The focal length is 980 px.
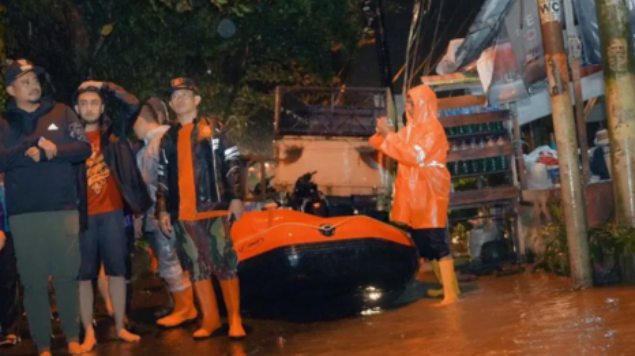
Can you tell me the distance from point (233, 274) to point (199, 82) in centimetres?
1385

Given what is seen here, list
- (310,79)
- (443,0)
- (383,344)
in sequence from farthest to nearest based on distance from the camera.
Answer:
(443,0)
(310,79)
(383,344)

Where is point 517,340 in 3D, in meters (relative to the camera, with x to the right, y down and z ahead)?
(1.35, 1.10, 6.72)

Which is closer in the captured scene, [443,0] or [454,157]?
[454,157]

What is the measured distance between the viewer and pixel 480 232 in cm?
1261

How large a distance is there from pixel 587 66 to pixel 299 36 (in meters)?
10.1

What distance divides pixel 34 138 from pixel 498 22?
8035mm

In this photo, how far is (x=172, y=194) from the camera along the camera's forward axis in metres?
7.99

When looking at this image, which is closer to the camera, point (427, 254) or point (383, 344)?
point (383, 344)

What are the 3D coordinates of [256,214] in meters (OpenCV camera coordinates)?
(-0.61, 0.37, 9.87)

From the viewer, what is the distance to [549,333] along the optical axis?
6.86m

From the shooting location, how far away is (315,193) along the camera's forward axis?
15042 mm

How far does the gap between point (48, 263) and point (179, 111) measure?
5.90 ft

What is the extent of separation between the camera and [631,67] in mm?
8932

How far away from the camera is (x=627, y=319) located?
23.3 ft

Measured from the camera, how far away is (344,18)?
2224 centimetres

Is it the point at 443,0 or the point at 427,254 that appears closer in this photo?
the point at 427,254

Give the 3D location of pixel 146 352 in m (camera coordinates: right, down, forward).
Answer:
(-1.34, 1.37, 7.63)

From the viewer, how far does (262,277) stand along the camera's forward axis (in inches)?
355

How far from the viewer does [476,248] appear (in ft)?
41.8

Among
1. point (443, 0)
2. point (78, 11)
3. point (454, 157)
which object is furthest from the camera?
point (443, 0)

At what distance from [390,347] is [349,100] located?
18043 millimetres

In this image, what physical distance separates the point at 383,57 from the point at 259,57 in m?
2.95
